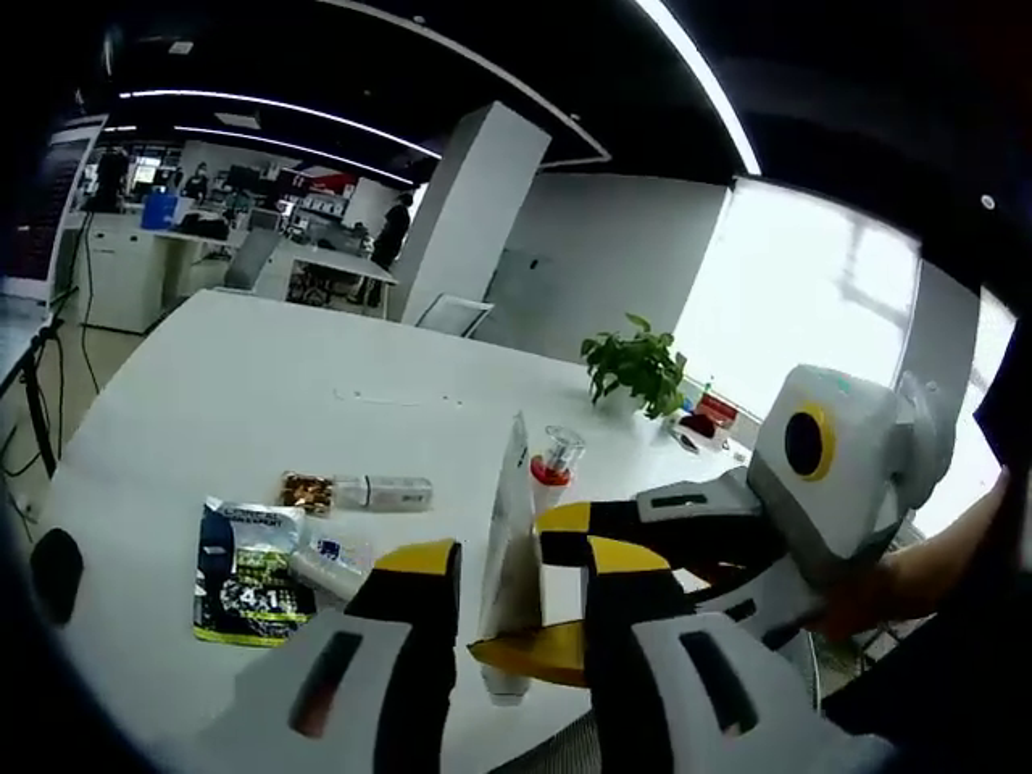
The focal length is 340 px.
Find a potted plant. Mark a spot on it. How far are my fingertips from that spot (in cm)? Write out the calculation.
Where the fingertips would meet: at (516, 517), depth ≈ 12.4 cm
Potted plant: at (639, 366), depth ≈ 103.2 cm
Ahead = object depth − fingertip depth = 103.2 − 12.4 = 90.8 cm
Right of the fingertips ≈ 36.8 cm
Down from the fingertips ≈ -11.0 cm
Total distance = √(ahead² + right² + down²) = √(90.8² + 36.8² + (-11.0)²) = 98.6 cm
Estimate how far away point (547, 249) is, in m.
3.616
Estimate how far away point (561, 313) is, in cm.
338.0
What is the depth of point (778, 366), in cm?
192.7
